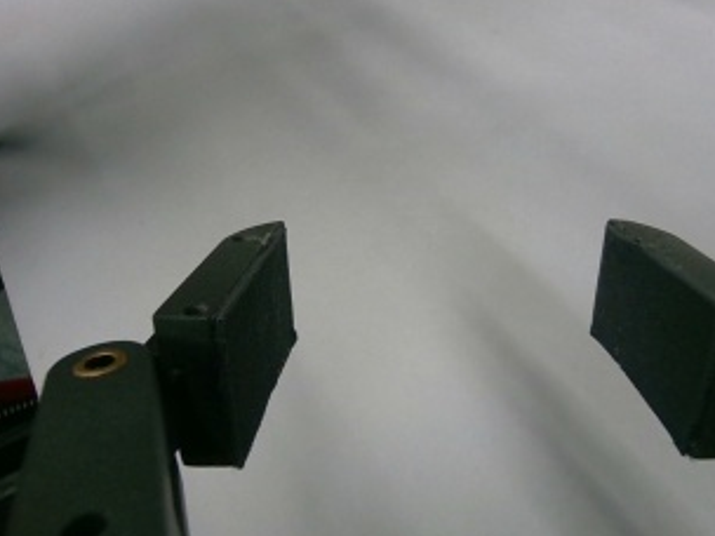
Could you figure out which of the spot at pixel (252,111) and the spot at pixel (471,323) is farther away?
The spot at pixel (252,111)
Could you figure out which of the spot at pixel (638,483) and the spot at pixel (438,38) is farther away?
The spot at pixel (438,38)
Could you figure out which of the spot at pixel (483,203) and the spot at pixel (309,130) is farther away?
The spot at pixel (309,130)
From the camera, how far is the spot at pixel (575,34)? A rough figure will do.
Around 206 mm
Compute the norm of the vector from the spot at pixel (638,483) to the spot at pixel (483,203). A rough figure will do.
Around 101 mm
What's the distance between the spot at pixel (309,130) and the spot at pixel (471,323)? A rough figure will do.
Around 121 mm
Could you tell me how far apart the spot at pixel (252,111) and the spot at pixel (575,34) really are? A rough figure will do.
Around 151 mm
